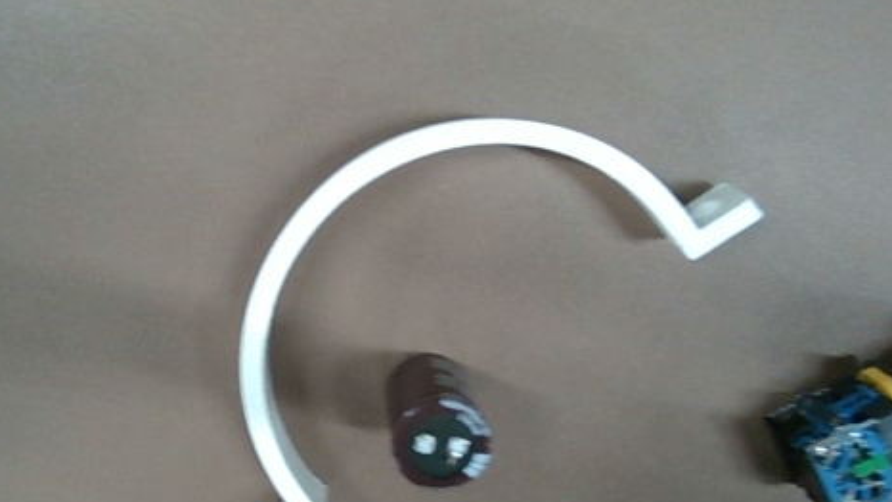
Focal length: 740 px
Please check if the capacitor at pixel [437, 426]'s width goes beyond 1 centimetre. Reply YES or NO.
YES
need distance the white curved clip at pixel [722, 213] to the capacitor at pixel [437, 426]
11.1 centimetres
Find the distance between the white curved clip at pixel [722, 213] and the camera.
23.1 centimetres
